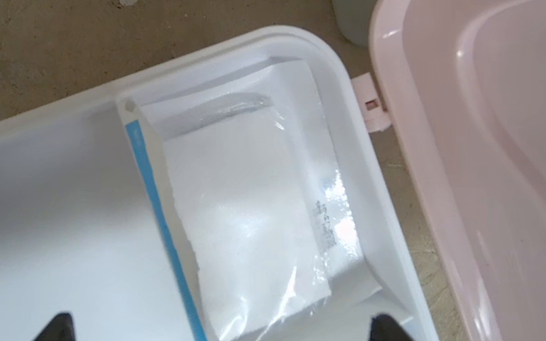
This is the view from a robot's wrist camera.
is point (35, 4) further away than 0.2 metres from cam yes
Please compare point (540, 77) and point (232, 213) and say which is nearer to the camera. point (540, 77)
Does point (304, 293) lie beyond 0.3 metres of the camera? no
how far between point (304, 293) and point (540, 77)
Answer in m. 0.109 metres
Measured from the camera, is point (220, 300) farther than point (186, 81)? yes
